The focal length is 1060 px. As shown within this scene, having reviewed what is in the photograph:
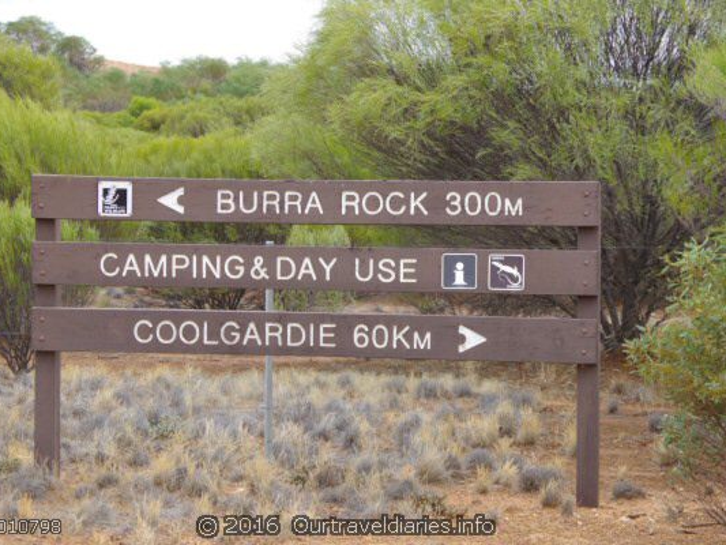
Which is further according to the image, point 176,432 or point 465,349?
point 176,432

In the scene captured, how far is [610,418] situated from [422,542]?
486 cm

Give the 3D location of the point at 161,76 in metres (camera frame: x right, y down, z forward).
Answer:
(-12.53, -12.15, 65.85)

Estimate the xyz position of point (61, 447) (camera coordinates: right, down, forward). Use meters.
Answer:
(-2.07, 1.20, 7.28)

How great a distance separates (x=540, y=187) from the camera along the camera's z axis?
20.7ft

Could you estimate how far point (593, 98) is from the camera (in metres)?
11.5

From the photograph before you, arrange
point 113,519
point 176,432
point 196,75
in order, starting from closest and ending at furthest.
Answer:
point 113,519 < point 176,432 < point 196,75

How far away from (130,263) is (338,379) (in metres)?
4.99

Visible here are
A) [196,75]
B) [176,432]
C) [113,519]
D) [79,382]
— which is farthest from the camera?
[196,75]

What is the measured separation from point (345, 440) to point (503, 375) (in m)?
5.57

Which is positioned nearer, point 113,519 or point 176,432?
point 113,519

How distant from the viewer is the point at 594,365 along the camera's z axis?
6.29 metres

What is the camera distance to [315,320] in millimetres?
6368

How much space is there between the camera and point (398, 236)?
47.1ft

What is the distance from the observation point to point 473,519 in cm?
589

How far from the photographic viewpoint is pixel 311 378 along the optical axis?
440 inches

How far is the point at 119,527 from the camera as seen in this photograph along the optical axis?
18.4 ft

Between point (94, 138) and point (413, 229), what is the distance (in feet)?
18.3

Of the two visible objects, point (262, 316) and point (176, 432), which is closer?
point (262, 316)

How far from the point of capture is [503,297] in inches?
548

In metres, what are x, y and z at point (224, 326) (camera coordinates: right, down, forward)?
(-0.84, 0.32, 6.37)

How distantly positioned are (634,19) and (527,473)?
23.1 feet

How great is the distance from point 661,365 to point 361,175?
904cm
